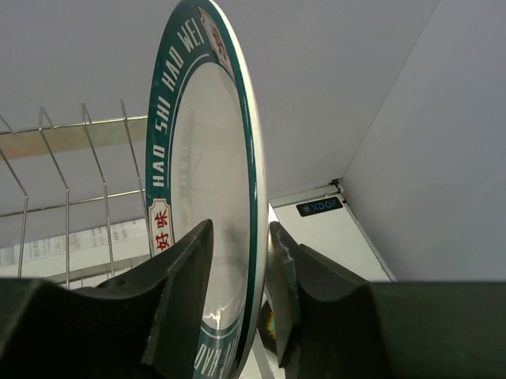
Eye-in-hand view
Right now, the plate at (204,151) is 6 centimeters from the gripper tips.
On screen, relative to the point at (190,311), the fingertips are higher.
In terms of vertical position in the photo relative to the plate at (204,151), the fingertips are further down.
